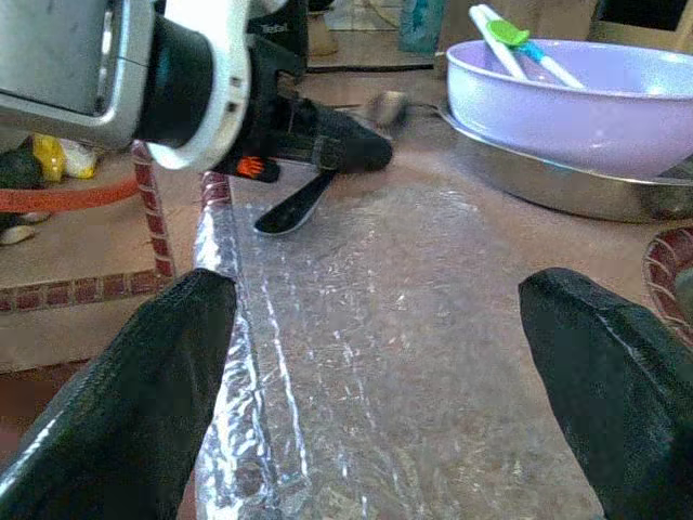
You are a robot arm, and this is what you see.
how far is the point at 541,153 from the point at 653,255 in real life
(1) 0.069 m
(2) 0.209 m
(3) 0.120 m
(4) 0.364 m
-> (1) 0.069 m
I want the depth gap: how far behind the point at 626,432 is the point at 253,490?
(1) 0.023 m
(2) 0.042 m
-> (2) 0.042 m
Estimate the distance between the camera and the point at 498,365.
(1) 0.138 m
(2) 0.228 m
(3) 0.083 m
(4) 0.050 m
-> (1) 0.138 m
